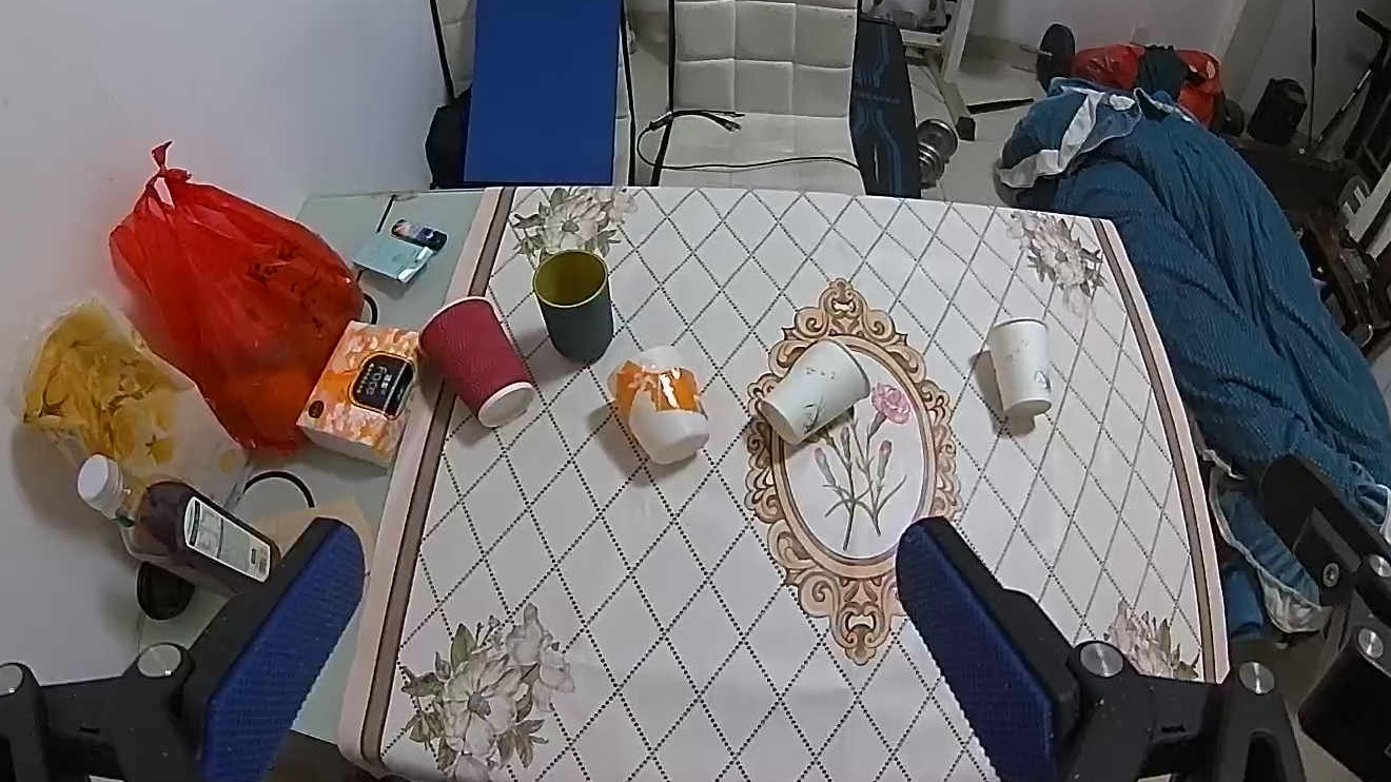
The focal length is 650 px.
Q: Which side of the bottle at column 188, row 533 needs a block so the white cup at column 1019, row 373 can't slide sideways into it, left or right, from the camera's view?
A: Right
Q: Looking at a see-through print of this image from the printed side, is the bottle at column 188, row 533 to the left or right of the dark green cup at column 574, row 301?
A: Left
Q: In a left-to-right scan of the image, is the snack bag at column 98, row 390 met after or before the midpoint?
A: Before
Q: Which of the white cup at column 1019, row 373 or the bottle at column 188, row 533 sits with a smaller gap to the image's lower border?
A: The bottle
